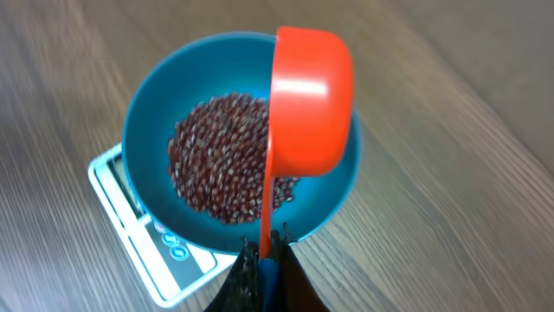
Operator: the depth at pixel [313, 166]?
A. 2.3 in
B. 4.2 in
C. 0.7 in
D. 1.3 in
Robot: B
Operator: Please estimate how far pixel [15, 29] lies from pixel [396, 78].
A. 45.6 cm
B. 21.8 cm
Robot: A
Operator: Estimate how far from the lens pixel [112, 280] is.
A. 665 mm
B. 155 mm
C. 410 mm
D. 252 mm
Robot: D
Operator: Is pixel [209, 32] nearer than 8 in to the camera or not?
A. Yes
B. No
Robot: B
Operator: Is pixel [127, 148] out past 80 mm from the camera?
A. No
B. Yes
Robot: B
